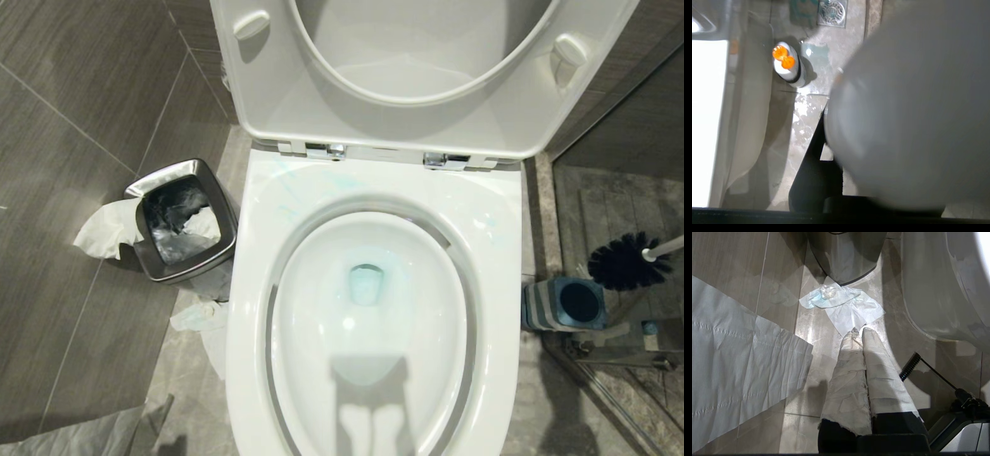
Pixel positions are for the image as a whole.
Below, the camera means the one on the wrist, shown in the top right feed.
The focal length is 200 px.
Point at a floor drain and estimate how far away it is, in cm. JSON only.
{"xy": [831, 10], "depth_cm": 71.1}
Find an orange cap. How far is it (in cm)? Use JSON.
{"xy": [789, 65], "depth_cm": 41.8}
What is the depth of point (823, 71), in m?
0.705
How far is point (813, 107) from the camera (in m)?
0.701
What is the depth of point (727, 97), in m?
0.290
